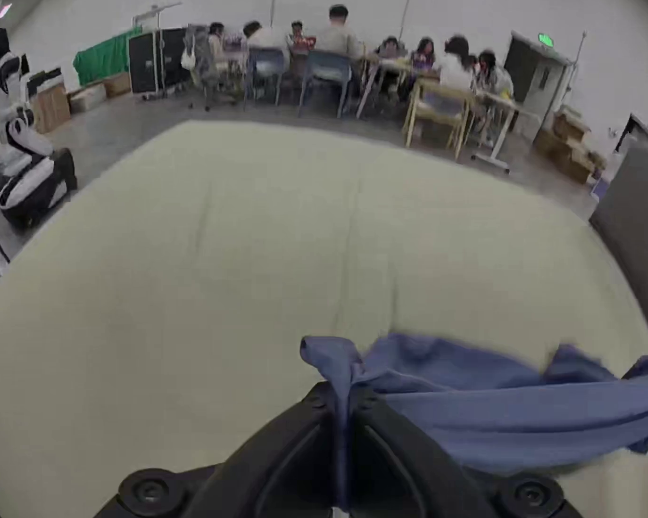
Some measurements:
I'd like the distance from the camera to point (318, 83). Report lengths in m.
It's about 2.482 meters away.

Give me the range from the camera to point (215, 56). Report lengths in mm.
2468 millimeters.

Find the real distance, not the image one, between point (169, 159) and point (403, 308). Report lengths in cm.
85.8 centimeters

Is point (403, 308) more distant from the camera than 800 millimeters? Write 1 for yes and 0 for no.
0

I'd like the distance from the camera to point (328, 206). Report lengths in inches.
Its depth is about 24.7 inches.

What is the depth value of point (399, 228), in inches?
That's 23.1 inches.

